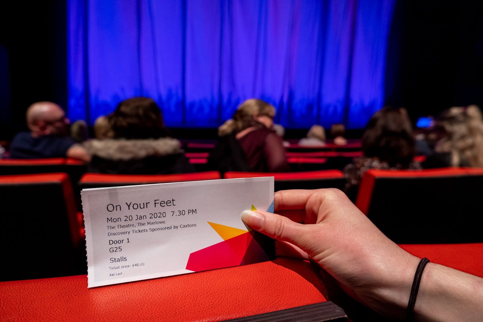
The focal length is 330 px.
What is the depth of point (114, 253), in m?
0.49
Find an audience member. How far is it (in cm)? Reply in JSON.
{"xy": [137, 142], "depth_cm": 146.4}
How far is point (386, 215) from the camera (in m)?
1.22
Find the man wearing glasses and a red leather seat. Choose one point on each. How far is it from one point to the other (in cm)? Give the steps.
Man wearing glasses: at (46, 135), depth ≈ 207.2 cm
Red leather seat: at (141, 178), depth ≈ 101.9 cm
Offset across the image ≈ 95.0 cm
Depth offset = 207.2 − 101.9 = 105.3 cm
Total distance = √(offset across the image² + depth offset²) = √(95.0² + 105.3²) = 141.8 cm
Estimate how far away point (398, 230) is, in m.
1.26
